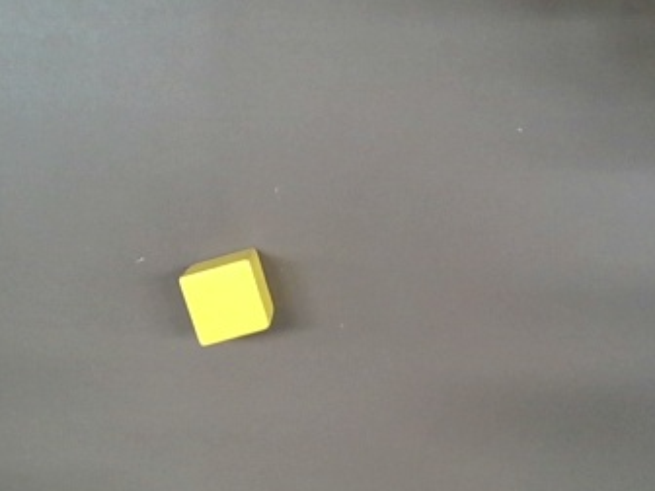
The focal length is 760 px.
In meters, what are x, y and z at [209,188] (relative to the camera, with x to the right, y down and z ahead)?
(-0.084, -0.040, 0.539)

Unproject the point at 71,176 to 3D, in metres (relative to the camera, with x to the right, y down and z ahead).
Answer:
(-0.183, -0.049, 0.542)

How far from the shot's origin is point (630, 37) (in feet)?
1.675

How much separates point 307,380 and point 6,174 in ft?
0.865

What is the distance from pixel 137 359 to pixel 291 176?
0.592 feet

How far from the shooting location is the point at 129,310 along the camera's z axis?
55.7cm

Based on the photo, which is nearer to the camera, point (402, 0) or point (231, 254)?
point (402, 0)

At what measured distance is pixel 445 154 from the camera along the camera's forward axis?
1.733ft

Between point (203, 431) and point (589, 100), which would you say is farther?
point (203, 431)

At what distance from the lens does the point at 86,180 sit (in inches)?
21.32

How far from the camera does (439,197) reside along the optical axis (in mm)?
534

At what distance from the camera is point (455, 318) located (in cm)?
54.8

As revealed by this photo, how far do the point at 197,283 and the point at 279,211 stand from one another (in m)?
0.082

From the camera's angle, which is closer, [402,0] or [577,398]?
[402,0]

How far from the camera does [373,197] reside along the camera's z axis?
53.5 cm

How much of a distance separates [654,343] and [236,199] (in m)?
0.320

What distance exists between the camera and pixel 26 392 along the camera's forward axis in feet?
1.876

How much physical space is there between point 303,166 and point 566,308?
8.48 inches

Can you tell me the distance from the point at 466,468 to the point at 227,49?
354mm

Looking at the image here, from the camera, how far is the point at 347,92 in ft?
1.719

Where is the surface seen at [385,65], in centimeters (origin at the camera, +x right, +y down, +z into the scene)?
(3.9, -12.3, 52.0)
